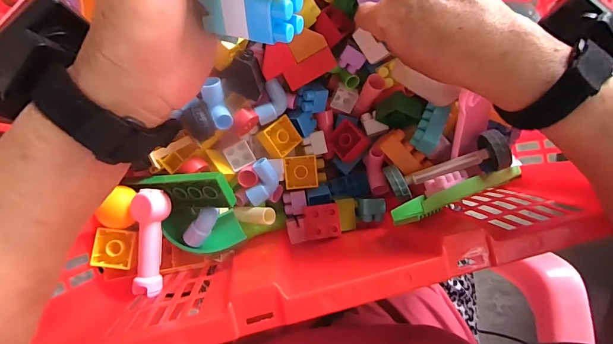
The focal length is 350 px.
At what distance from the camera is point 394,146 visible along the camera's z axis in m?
0.34

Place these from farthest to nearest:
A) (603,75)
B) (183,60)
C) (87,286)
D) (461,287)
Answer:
(461,287)
(87,286)
(603,75)
(183,60)

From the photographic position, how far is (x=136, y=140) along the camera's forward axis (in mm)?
183

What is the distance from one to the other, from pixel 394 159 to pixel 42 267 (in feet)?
0.92

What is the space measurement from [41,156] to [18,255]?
54 mm

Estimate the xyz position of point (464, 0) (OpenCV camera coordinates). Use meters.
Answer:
(0.104, -0.113, 0.228)

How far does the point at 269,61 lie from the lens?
0.32 metres

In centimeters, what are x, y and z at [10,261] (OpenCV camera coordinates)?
(-14.7, 4.5, 17.4)

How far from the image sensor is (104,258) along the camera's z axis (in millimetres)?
299

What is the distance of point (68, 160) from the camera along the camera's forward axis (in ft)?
0.57

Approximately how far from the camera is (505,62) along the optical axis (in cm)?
21.7

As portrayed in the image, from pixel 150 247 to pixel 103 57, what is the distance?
18.0 cm

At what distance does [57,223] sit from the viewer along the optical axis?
18.3cm

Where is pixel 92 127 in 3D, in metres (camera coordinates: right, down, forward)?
(-0.103, -0.021, 0.167)

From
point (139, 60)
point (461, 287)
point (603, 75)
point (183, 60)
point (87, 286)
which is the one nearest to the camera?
point (139, 60)

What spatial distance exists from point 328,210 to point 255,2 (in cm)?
20.0

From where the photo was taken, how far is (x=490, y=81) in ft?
0.74

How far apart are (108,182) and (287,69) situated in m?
0.18

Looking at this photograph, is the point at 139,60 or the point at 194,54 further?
the point at 194,54

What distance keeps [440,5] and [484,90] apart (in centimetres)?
6.3

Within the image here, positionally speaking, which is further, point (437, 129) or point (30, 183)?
point (437, 129)

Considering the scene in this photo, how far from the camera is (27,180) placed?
0.17 m

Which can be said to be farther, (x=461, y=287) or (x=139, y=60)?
(x=461, y=287)
